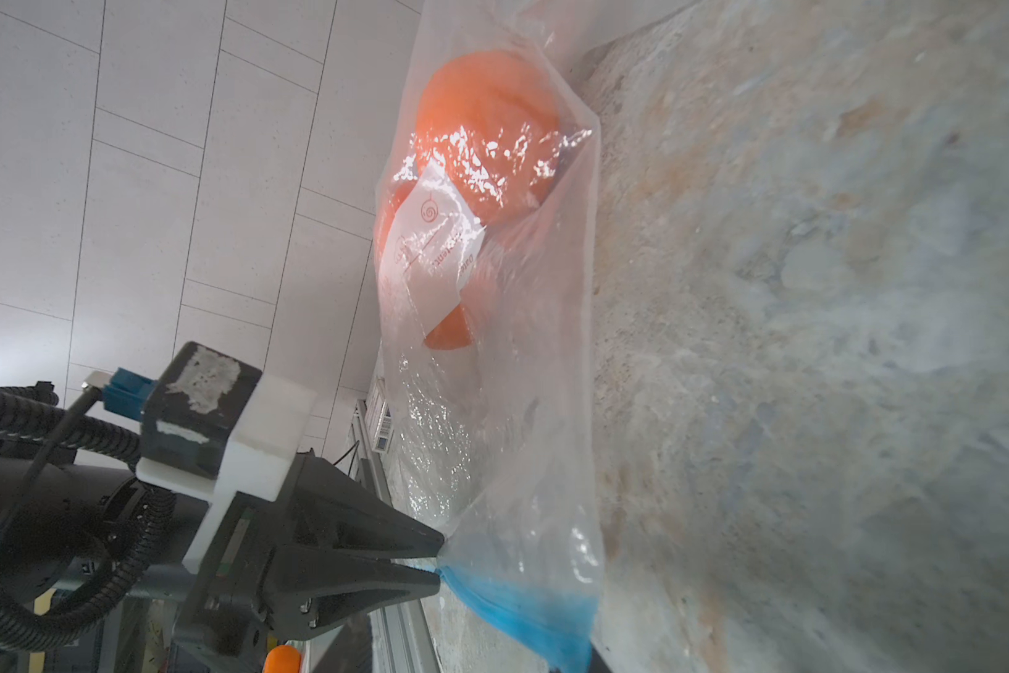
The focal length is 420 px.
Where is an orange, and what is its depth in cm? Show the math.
Position in the image: (486, 122)
Edges: (415, 137), (560, 137)
Apparent size = 560 - 415 = 145 px
Physical size ~ 8.1 cm
Distance from the camera = focal length * physical size / apparent size = 420 * 8.1 / 145 = 23.5 cm
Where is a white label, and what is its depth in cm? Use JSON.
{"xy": [428, 225], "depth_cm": 24.7}
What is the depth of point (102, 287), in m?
0.606
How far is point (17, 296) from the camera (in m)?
0.582
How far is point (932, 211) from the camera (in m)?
0.085
